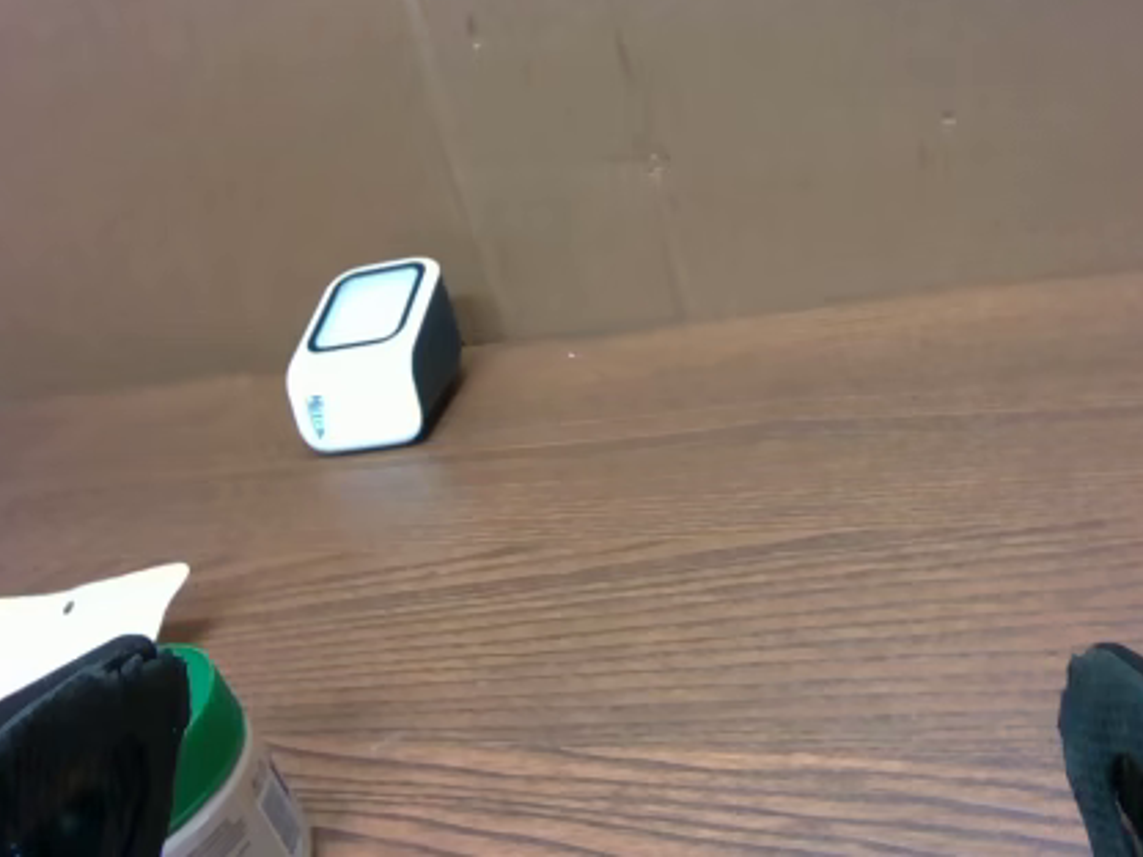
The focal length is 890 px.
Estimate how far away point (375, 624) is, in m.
0.421
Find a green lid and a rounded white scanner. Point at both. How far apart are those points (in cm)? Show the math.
Green lid: pixel (212, 745), depth ≈ 26.2 cm
Rounded white scanner: pixel (377, 358), depth ≈ 56.5 cm
Difference in the image plane ≈ 12.2 cm
Depth difference = 56.5 - 26.2 = 30.3 cm
Total distance = √(difference in the image plane² + depth difference²) = √(12.2² + 30.3²) = 32.7 cm
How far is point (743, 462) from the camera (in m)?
0.473
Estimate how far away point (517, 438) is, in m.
0.557
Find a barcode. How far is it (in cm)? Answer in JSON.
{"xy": [278, 811], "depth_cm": 28.9}
